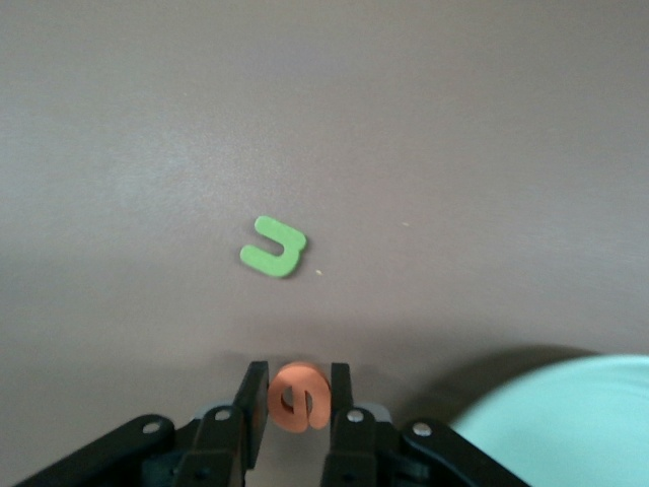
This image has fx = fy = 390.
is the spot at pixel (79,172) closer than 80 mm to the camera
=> no
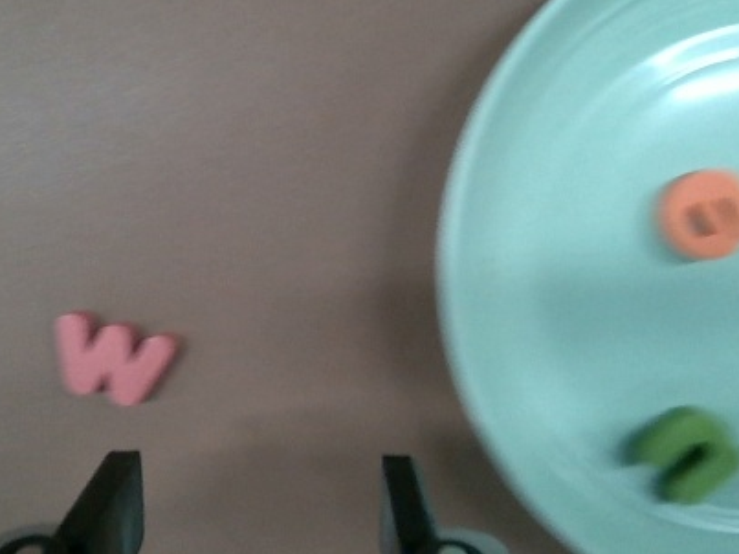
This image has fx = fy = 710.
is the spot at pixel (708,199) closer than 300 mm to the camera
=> yes
